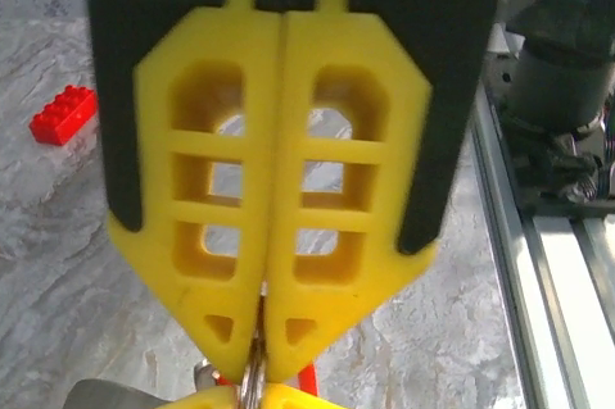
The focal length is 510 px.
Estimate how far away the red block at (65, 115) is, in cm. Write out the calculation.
True span ≈ 3.5 cm
Edge pixels: (52, 102), (79, 129)
Span in pixels = sqrt((79 - 52)^2 + (129 - 102)^2) = 38 px
Distance = focal length * true span / span in pixels = 510 * 3.5 / 38 = 47.0 cm
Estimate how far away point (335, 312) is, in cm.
8.2
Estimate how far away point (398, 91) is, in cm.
6.6
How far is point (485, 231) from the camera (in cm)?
32.6
